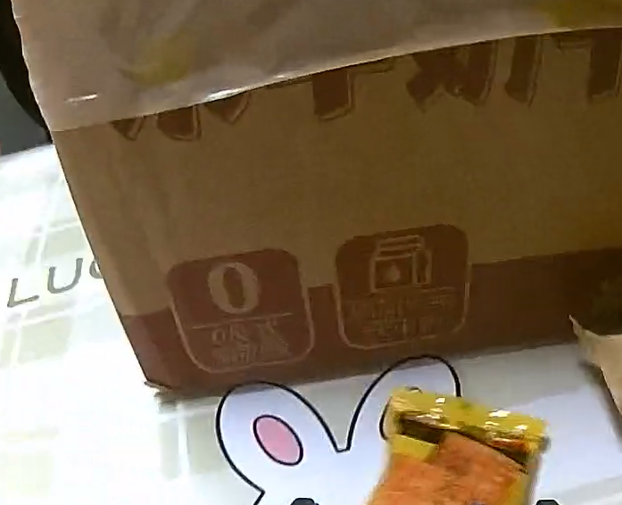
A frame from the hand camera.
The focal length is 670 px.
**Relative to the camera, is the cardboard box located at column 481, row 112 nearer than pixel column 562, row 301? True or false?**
True.

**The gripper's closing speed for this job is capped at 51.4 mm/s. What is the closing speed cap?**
The closing speed is capped at 51.4 mm/s.

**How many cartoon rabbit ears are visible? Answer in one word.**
Two

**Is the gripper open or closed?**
The gripper looks open, with its dark tips set apart at the bottom edge.

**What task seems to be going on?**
The gripper seems to be about to pick up a small yellow and orange packet near a cardboard box.

